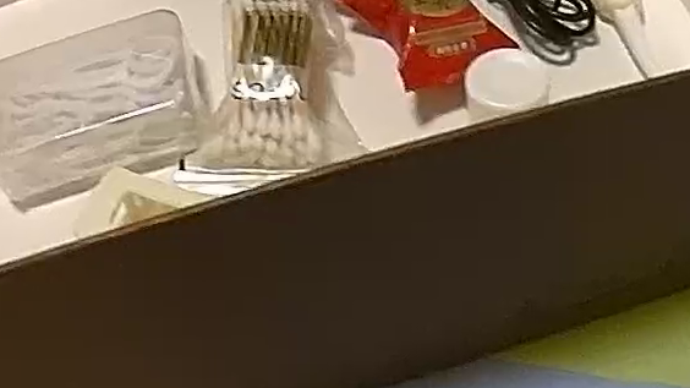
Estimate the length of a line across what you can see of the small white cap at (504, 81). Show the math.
True size ≈ 2.7 cm
Endpoints: (466, 89), (549, 72)
Size in the image = sqrt((549 - 466)^2 + (89 - 72)^2) = 85 px
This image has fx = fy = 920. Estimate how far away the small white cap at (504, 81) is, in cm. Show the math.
Depth = focal length * true size / size in the image = 920 * 2.7 / 85 = 29.2 cm
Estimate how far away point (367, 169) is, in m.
0.189
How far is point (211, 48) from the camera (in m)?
0.364
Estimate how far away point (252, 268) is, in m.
0.205
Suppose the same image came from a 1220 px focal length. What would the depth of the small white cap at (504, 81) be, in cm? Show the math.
Depth = focal length * true size / size in the image = 1220 * 2.7 / 85 = 38.8 cm
